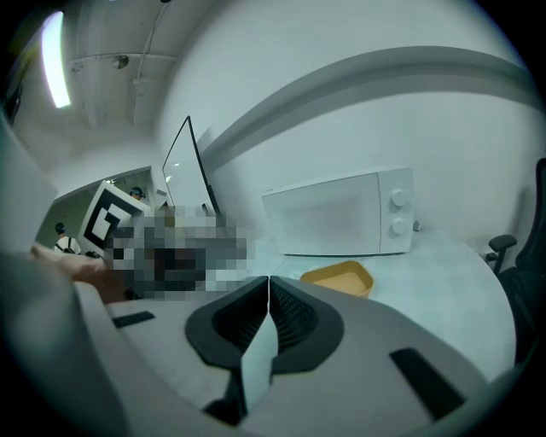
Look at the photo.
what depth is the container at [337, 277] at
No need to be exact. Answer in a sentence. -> The container at [337, 277] sits 31 cm from the camera.
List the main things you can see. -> Gripper, microwave, yellow tray, white table, dark chair, ceiling light, black-and-white marker board
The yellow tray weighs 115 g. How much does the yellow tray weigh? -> 115 g
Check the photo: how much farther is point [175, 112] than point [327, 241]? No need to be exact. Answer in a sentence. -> The depth offset of point [175, 112] relative to point [327, 241] is 66 cm.
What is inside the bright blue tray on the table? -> The tray is yellow, not blue.
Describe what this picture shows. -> A wide-angle view past a gripper shows a white table with a white microwave and a small yellow tray, with a dark chair on the right and part of the scene pixelated.
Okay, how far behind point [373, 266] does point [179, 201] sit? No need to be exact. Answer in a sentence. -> Measured from the camera, point [179, 201] sits behind point [373, 266] by 100 cm.
